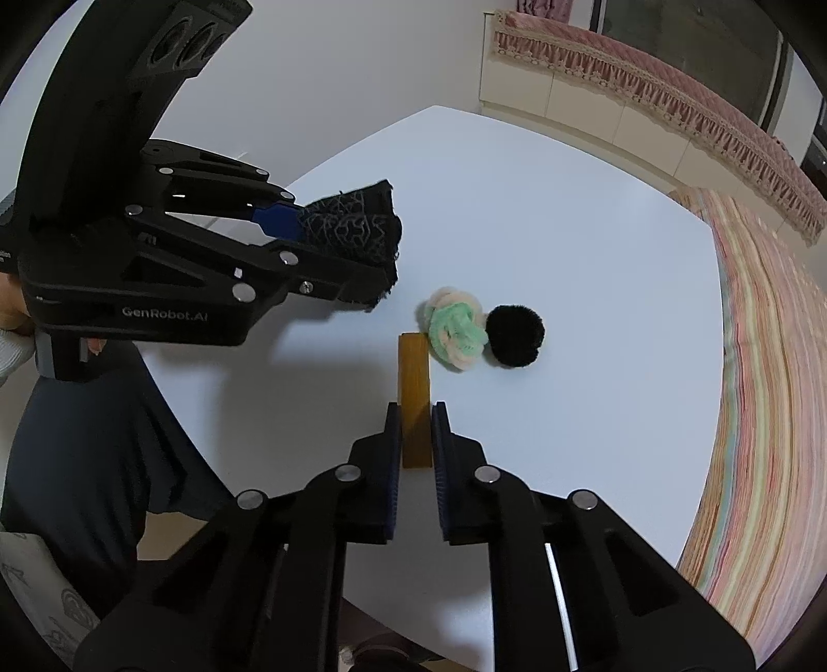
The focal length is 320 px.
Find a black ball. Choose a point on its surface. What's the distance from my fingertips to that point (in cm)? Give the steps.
Where the fingertips would meet: at (415, 424), depth ≈ 12.9 cm
Black ball: at (515, 330), depth ≈ 13.1 cm
Forward = object depth - fingertip depth = 13.1 - 12.9 = 0.2 cm
Right of the fingertips ≈ 4.2 cm
Down from the fingertips ≈ -3.9 cm
Total distance = √(forward² + right² + down²) = √(0.2² + 4.2² + (-3.9)²) = 5.7 cm
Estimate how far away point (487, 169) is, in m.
0.23
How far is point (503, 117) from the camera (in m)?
1.29
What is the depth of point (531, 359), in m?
0.13
